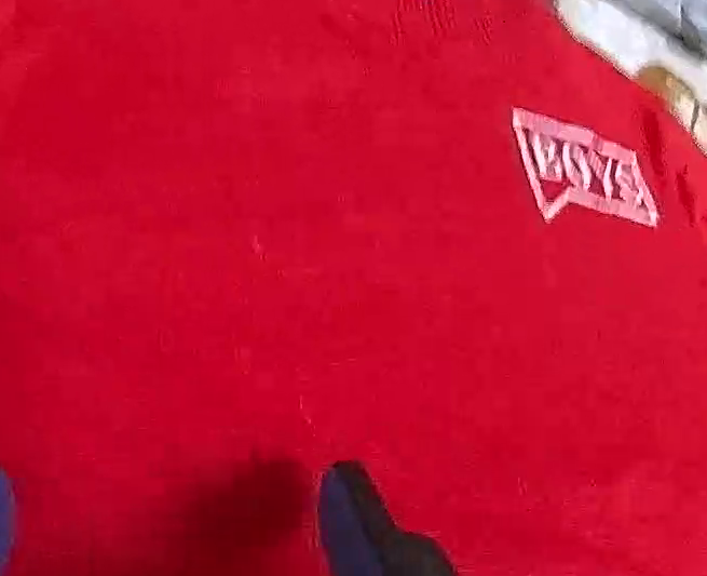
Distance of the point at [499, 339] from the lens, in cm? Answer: 19.1 centimetres
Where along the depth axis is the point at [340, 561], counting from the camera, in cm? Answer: 10.5 centimetres
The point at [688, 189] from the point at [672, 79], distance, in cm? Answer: 13.3 centimetres
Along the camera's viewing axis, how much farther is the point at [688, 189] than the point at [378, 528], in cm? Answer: 21.4 centimetres
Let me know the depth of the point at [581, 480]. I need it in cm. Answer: 18.0 centimetres
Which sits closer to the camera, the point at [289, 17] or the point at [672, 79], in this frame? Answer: the point at [289, 17]
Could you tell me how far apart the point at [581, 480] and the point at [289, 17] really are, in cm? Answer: 17.1 centimetres
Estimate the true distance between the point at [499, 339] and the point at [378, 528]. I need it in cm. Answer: 10.3 centimetres
